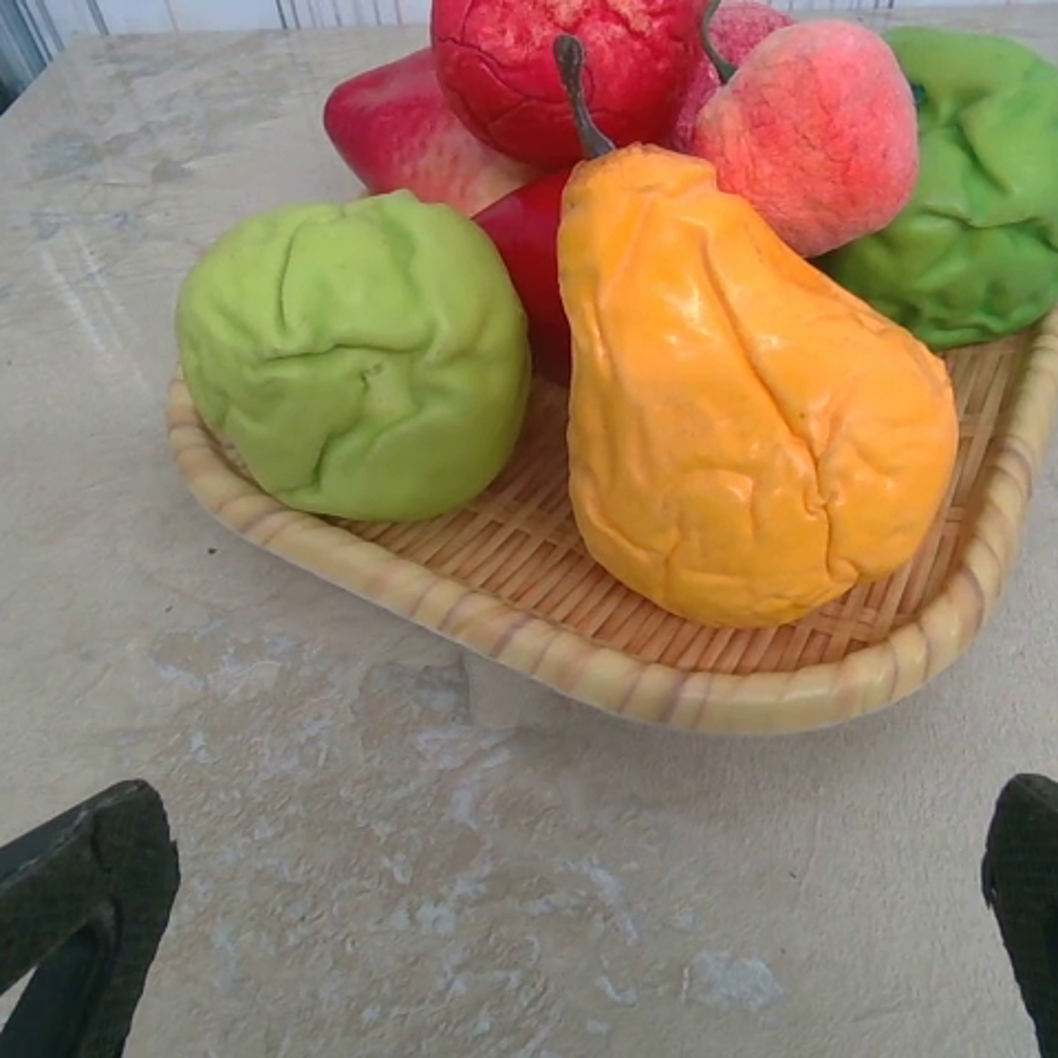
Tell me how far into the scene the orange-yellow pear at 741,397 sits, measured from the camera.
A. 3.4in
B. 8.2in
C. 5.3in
C
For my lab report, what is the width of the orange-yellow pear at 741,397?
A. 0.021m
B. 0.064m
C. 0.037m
B
